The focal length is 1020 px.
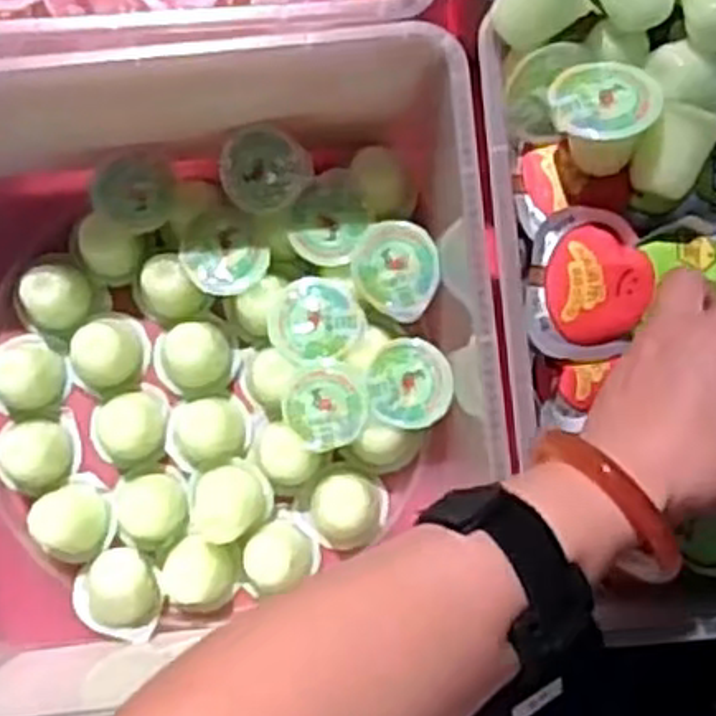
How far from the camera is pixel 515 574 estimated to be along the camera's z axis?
335 mm

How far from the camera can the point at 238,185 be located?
21.69 inches

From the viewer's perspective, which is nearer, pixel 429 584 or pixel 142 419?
pixel 429 584

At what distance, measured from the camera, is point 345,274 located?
56.6 cm

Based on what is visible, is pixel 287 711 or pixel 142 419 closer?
pixel 287 711

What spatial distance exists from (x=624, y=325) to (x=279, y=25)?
213 mm

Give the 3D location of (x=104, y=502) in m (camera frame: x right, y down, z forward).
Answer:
(-0.142, 0.081, 0.583)

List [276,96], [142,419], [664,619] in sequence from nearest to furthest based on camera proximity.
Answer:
1. [664,619]
2. [276,96]
3. [142,419]

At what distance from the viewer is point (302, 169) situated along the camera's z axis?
0.549m

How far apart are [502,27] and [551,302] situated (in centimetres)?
12.7

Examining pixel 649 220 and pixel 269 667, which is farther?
pixel 649 220

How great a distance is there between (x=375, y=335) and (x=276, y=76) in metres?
0.147

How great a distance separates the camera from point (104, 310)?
0.603 m

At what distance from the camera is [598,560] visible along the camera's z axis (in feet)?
1.148

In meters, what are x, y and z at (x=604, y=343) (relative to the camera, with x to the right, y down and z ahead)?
(0.114, -0.007, 0.464)

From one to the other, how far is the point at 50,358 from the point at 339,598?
325 millimetres

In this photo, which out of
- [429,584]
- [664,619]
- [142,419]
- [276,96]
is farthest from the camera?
[142,419]

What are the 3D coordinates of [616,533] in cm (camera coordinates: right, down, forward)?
(9.0, 6.1, 35.1)

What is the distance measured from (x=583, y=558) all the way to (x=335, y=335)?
0.786 ft

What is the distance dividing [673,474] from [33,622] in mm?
380

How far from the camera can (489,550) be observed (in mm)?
337

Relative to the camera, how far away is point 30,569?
1.947 ft

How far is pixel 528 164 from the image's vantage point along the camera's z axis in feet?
1.554
